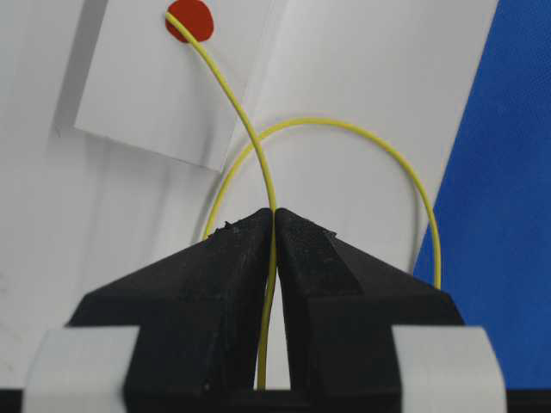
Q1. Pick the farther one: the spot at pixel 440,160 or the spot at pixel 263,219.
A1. spot at pixel 440,160

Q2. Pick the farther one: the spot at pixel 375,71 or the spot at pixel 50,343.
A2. spot at pixel 375,71

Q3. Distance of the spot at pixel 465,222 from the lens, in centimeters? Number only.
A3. 23.4

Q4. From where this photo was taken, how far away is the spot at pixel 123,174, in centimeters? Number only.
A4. 21.1

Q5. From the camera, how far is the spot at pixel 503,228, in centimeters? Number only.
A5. 23.6

